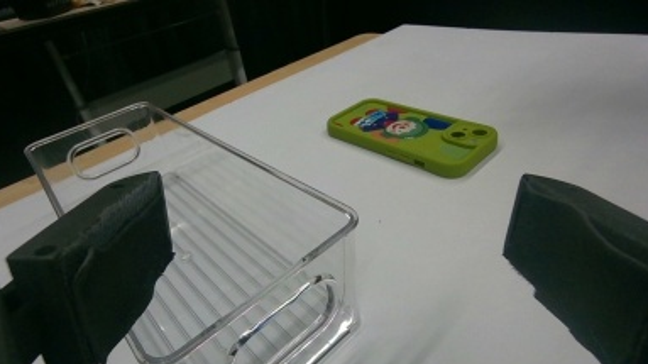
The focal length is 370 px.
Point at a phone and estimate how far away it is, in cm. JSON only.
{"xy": [442, 143], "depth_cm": 31.5}
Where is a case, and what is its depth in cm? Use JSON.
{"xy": [249, 314], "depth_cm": 13.0}
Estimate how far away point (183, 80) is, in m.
1.771
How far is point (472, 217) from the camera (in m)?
0.253
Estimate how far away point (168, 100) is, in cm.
176.1
